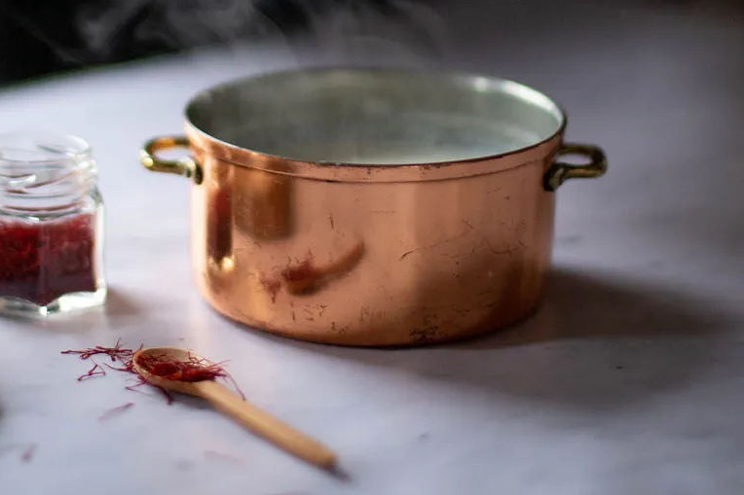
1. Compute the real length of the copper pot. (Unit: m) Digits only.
0.150
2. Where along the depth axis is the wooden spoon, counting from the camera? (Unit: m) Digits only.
0.566
